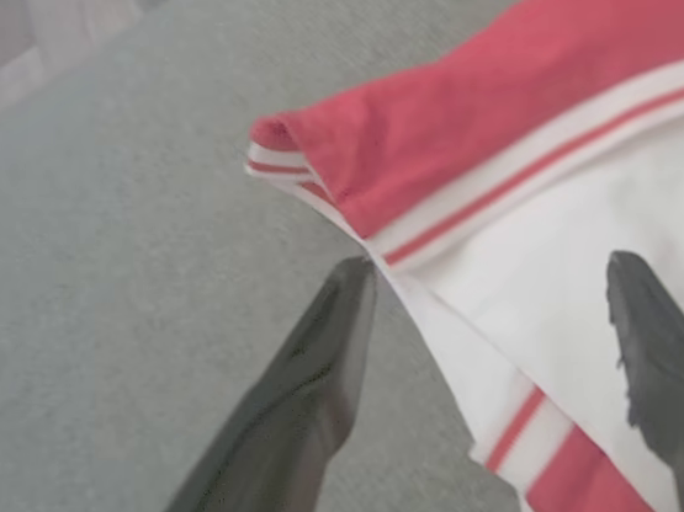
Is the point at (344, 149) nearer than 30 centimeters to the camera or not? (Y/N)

Y

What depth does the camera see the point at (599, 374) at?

14.3 centimeters

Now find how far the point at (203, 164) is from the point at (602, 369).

18.1 centimeters

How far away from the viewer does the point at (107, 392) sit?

23.5 centimeters

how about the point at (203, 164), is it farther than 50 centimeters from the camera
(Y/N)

N

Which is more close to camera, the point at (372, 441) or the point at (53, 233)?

the point at (372, 441)

